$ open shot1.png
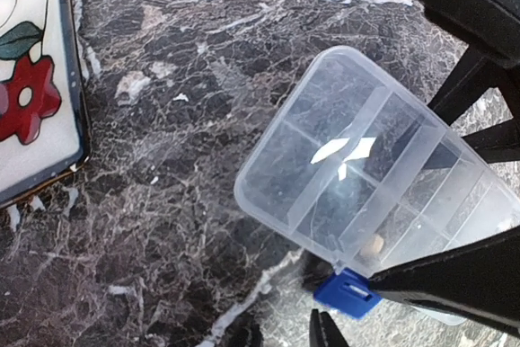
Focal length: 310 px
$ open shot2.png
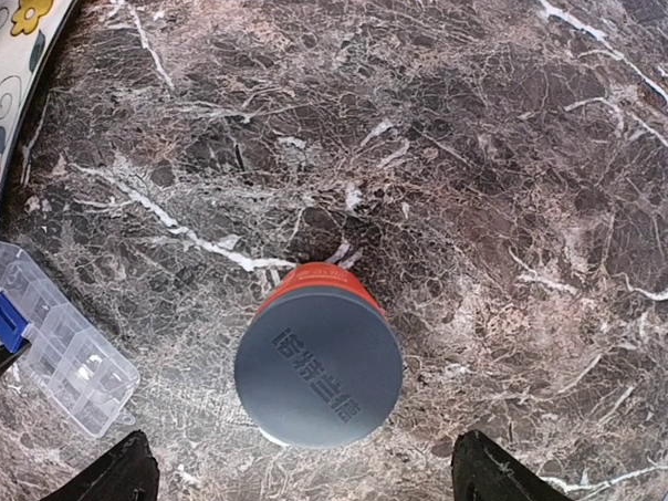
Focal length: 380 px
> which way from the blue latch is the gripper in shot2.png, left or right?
right
